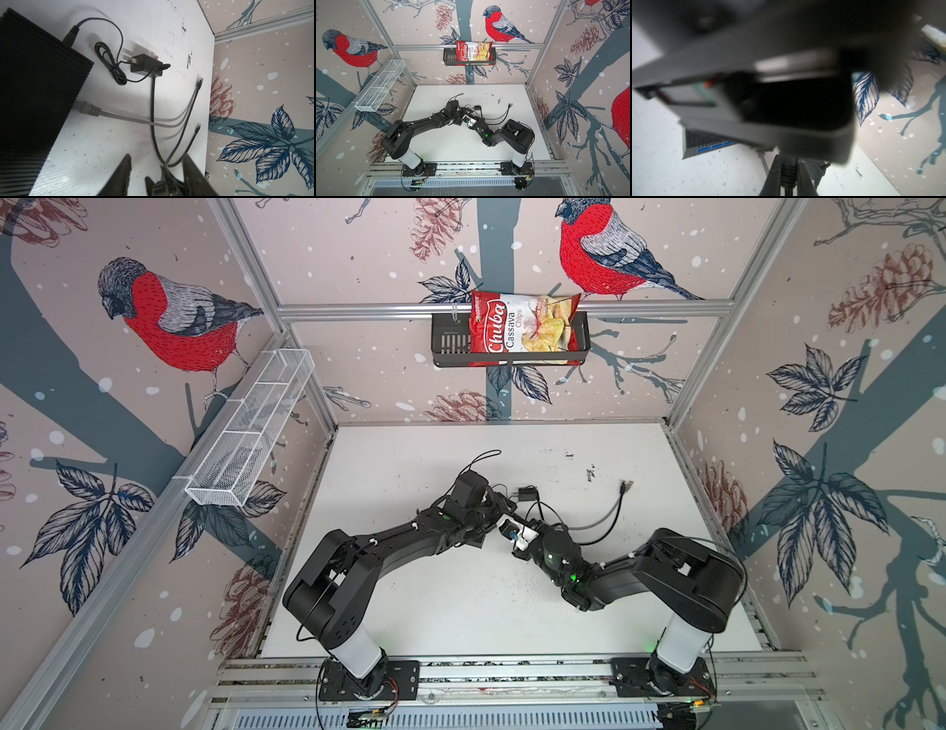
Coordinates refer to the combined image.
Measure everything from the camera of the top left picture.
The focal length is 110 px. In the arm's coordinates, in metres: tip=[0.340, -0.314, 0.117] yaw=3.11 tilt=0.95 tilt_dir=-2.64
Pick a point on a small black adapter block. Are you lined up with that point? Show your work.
Small black adapter block: pixel (146, 65)
Where the gripper would land if lowered vertically: (99, 131)
Offset right in the image ≈ 0.057 m
Offset up in the image ≈ 0.093 m
Image right, in the arm's axes = (cos(yaw), sin(yaw)) = (cos(3.11), sin(3.11)) = (-1.000, 0.032)
Image up, in the arm's axes = (-sin(yaw), cos(yaw)) = (-0.032, -1.000)
Move = offset right × image right + offset up × image up = 0.057 × (-1.000, 0.032) + 0.093 × (-0.032, -1.000) = (-0.060, -0.091) m
Target = tip + move = (0.340, -0.314) + (-0.060, -0.091) = (0.280, -0.405) m
Length of the move = √((-0.060)² + (-0.091)²) = 0.109 m
Lined up (within 0.02 m)? 0.109 ≥ 0.02, so no
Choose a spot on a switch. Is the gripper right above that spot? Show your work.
Switch: pixel (37, 88)
Where the gripper would land if lowered vertically: (99, 131)
Offset right in the image ≈ -0.062 m
Offset up in the image ≈ 0.057 m
Image right, in the arm's axes = (cos(yaw), sin(yaw)) = (cos(3.11), sin(3.11)) = (-1.000, 0.032)
Image up, in the arm's axes = (-sin(yaw), cos(yaw)) = (-0.032, -1.000)
Move = offset right × image right + offset up × image up = -0.062 × (-1.000, 0.032) + 0.057 × (-0.032, -1.000) = (0.060, -0.059) m
Target = tip + move = (0.340, -0.314) + (0.060, -0.059) = (0.400, -0.373) m
Length of the move = √(0.060² + (-0.059)²) = 0.084 m
Lined up (within 0.02 m)? 0.084 ≥ 0.02, so no
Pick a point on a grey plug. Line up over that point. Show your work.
Grey plug: pixel (89, 109)
Where the gripper would land if lowered vertically: (99, 131)
Offset right in the image ≈ -0.018 m
Offset up in the image ≈ 0.033 m
Image right, in the arm's axes = (cos(yaw), sin(yaw)) = (cos(3.11), sin(3.11)) = (-1.000, 0.032)
Image up, in the arm's axes = (-sin(yaw), cos(yaw)) = (-0.032, -1.000)
Move = offset right × image right + offset up × image up = -0.018 × (-1.000, 0.032) + 0.033 × (-0.032, -1.000) = (0.017, -0.034) m
Target = tip + move = (0.340, -0.314) + (0.017, -0.034) = (0.357, -0.348) m
Length of the move = √(0.017² + (-0.034)²) = 0.038 m
Lined up to begin with (within 0.02 m)? 0.038 ≥ 0.02, so no
